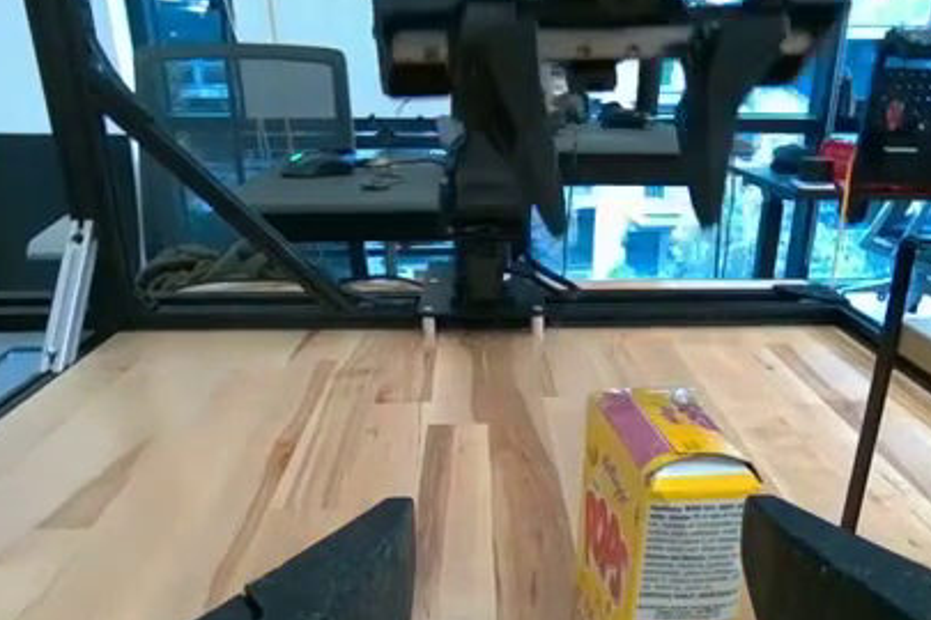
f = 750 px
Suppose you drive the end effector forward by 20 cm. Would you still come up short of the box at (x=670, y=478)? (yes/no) No.
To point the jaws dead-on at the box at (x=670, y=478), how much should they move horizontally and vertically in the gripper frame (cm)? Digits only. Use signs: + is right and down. [3.6, 4.9]
